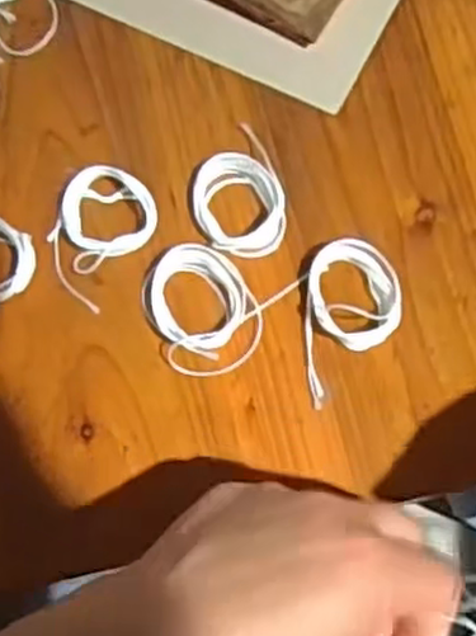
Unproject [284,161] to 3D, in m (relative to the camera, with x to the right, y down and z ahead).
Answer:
(0.019, -0.063, 0.379)

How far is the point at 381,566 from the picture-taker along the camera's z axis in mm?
256

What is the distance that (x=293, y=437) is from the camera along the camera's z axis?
1.128ft

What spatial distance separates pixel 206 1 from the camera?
1.310 feet

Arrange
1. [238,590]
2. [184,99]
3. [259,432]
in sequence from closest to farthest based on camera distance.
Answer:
[238,590], [259,432], [184,99]

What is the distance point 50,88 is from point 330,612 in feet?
0.864

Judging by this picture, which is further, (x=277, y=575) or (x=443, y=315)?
(x=443, y=315)

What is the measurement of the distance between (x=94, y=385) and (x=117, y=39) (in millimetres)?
153

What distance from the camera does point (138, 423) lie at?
0.350m

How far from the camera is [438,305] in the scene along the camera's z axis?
35.4 centimetres

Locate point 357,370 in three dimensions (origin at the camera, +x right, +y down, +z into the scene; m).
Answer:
(0.047, 0.021, 0.349)

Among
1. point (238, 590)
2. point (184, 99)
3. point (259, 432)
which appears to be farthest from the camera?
point (184, 99)

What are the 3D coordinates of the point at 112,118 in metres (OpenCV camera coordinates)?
(-0.055, -0.084, 0.393)

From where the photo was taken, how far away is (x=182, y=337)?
0.349 meters

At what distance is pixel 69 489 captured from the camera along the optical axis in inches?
13.52

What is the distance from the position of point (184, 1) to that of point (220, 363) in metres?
0.159

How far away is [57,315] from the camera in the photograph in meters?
0.366

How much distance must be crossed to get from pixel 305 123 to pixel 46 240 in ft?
0.388

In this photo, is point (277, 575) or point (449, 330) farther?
point (449, 330)

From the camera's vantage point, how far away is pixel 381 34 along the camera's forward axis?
0.391 metres

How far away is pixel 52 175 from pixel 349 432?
0.554ft

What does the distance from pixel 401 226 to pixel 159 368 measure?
11.3 cm

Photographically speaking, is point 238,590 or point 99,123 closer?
point 238,590
